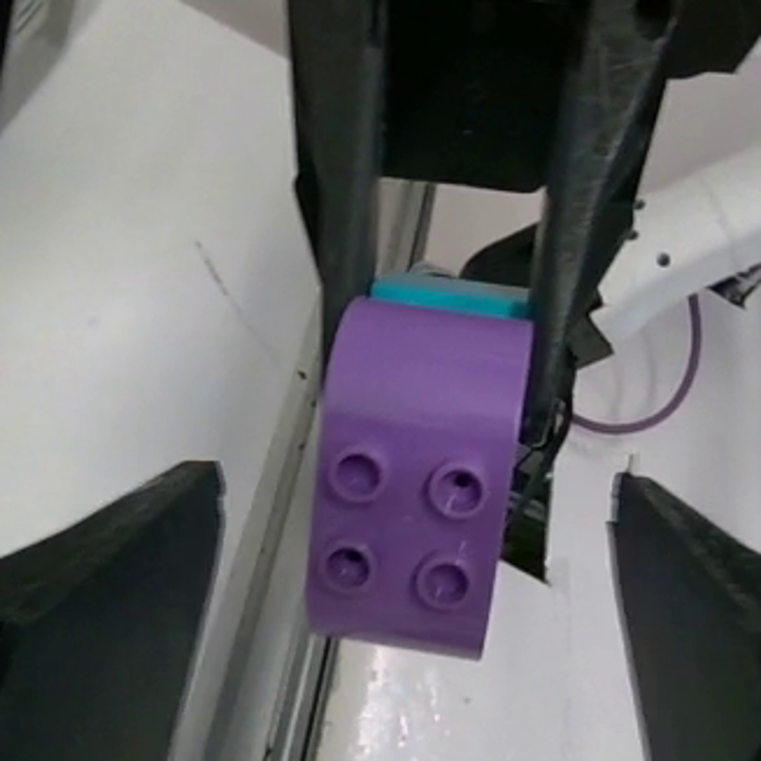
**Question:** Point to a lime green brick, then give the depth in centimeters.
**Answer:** lime green brick not visible

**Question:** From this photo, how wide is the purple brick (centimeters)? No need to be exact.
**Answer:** 3

